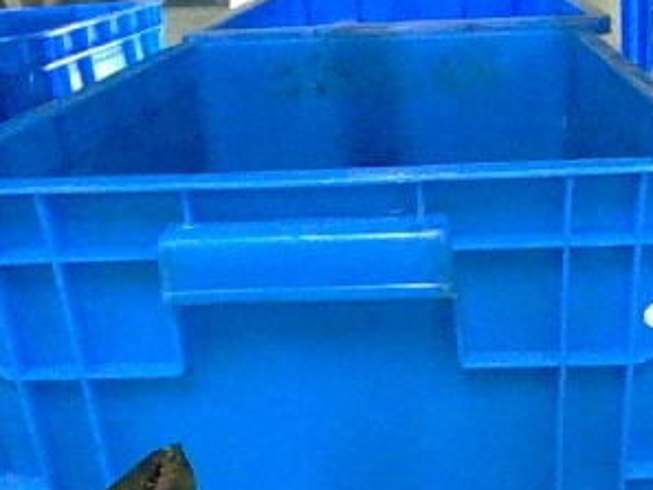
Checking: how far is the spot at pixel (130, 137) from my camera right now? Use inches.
23.3
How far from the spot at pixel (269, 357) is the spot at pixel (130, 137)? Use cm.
28.5
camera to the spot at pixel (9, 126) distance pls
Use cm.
45.0
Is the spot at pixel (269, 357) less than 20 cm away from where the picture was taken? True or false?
False
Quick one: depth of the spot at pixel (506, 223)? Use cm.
31.7
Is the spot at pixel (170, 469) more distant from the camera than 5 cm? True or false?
True
